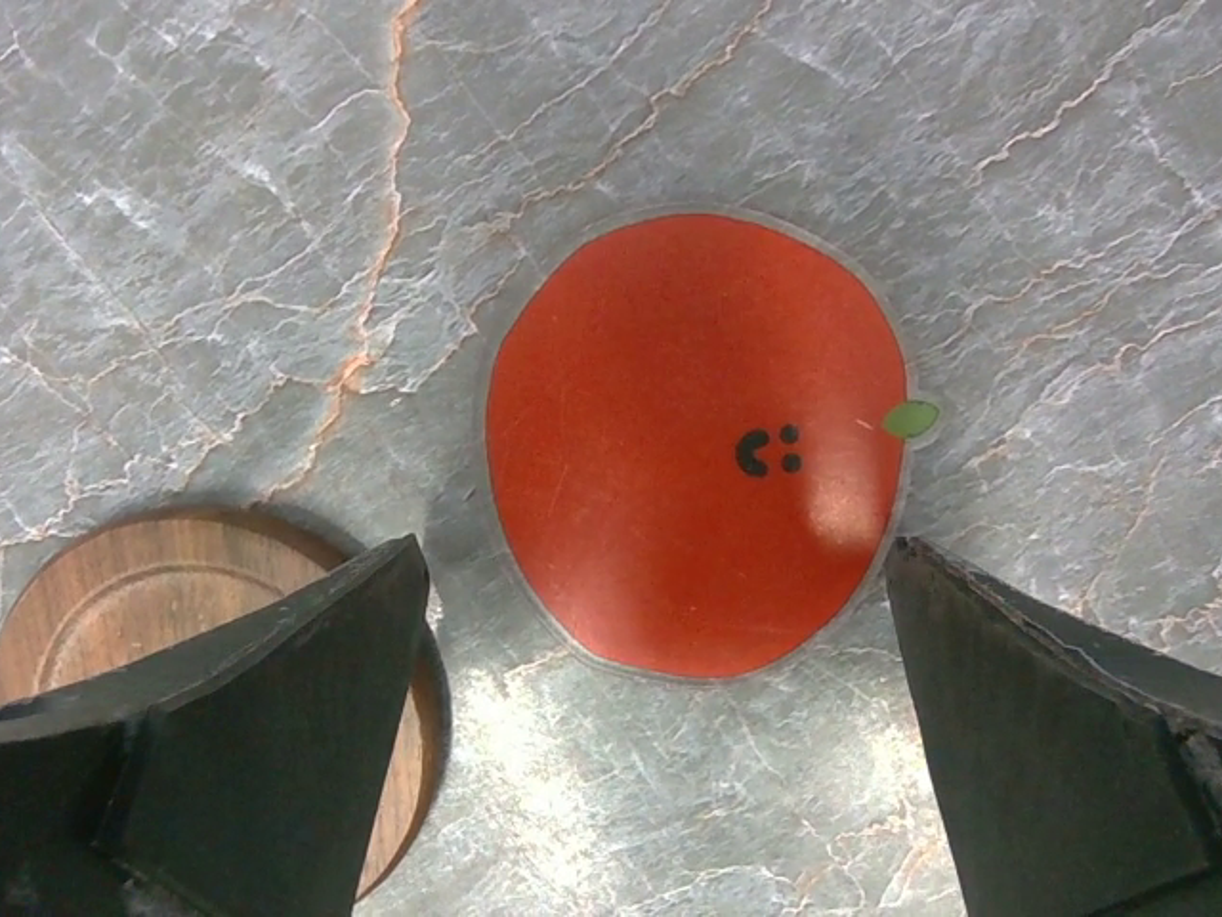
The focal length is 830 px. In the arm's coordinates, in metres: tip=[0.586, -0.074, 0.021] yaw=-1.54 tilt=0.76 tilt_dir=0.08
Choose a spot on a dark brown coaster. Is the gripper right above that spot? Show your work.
Dark brown coaster: pixel (174, 572)
Going straight down, the gripper lands at: (654, 549)
Error right in the image ≈ -0.091 m
Error up in the image ≈ -0.005 m
Image right, in the arm's axes = (cos(yaw), sin(yaw)) = (cos(-1.54), sin(-1.54)) = (0.031, -1.000)
Image up, in the arm's axes = (-sin(yaw), cos(yaw)) = (1.000, 0.031)
Move = error right × image right + error up × image up = -0.091 × (0.031, -1.000) + (-0.005) × (1.000, 0.031) = (-0.008, 0.091) m
Goal = tip + move = (0.586, -0.074) + (-0.008, 0.091) = (0.578, 0.017) m
Length of the move = √((-0.008)² + 0.091²) = 0.091 m
Lined up (within 0.02 m)? 0.091 ≥ 0.02, so no
